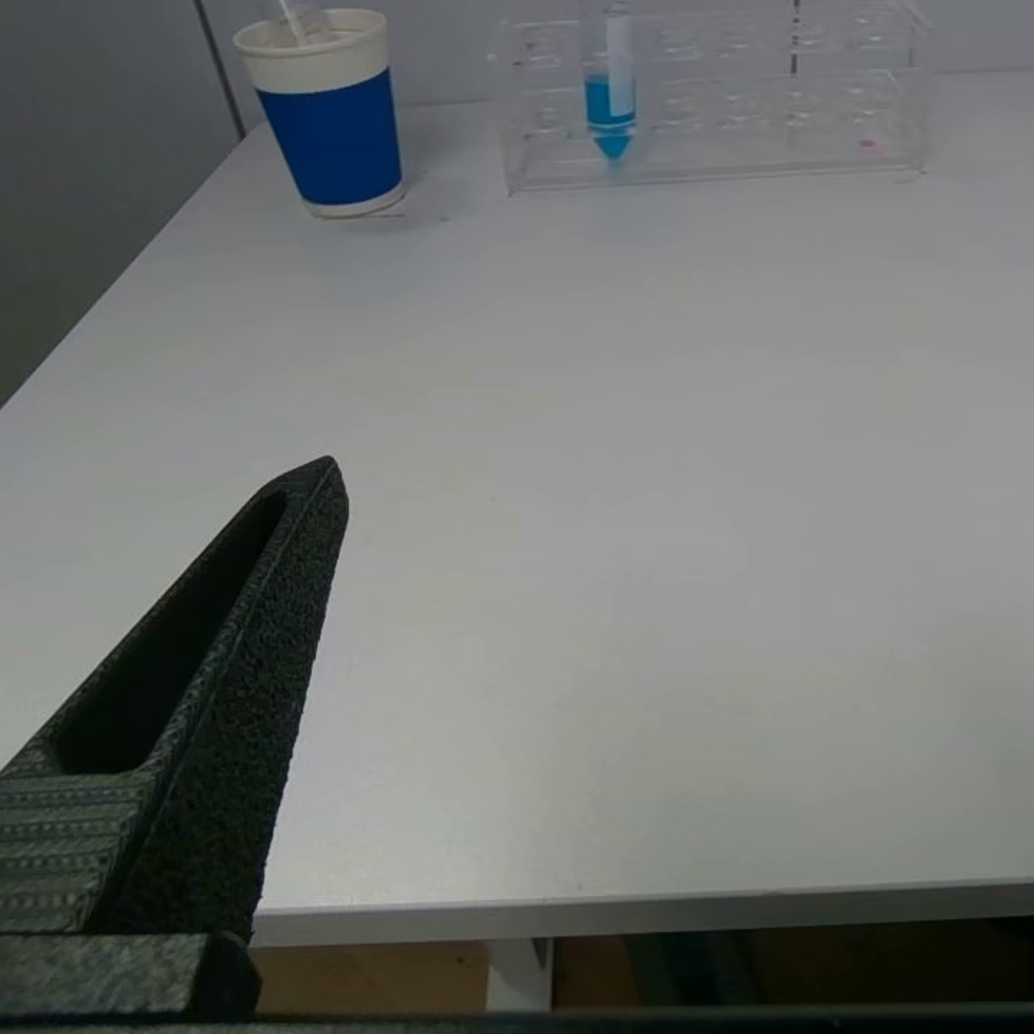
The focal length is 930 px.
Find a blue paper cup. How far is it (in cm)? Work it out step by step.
Pixel: (322, 81)
Edge pixels: (271, 125), (393, 103)
Span in the image = sqrt((393 - 271)^2 + (125 - 103)^2) = 124 px
True span: about 6.5 cm
Distance from the camera = focal length * true span / span in the image = 930 * 6.5 / 124 = 48.8 cm
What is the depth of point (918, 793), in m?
0.232
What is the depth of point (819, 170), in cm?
53.4
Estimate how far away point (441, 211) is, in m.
0.520
